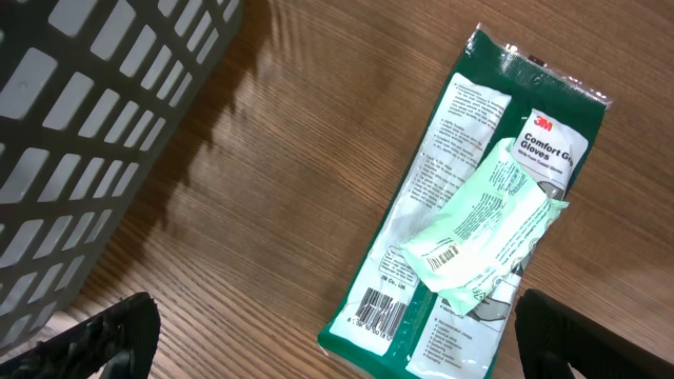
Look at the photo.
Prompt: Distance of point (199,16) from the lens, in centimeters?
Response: 21.4 cm

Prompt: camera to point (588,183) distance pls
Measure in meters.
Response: 0.299 m

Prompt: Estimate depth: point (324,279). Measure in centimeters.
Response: 28.6 cm

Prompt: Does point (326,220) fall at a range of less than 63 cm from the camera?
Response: yes

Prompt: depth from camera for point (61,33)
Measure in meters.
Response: 0.134 m

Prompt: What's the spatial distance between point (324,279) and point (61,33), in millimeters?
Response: 227 mm

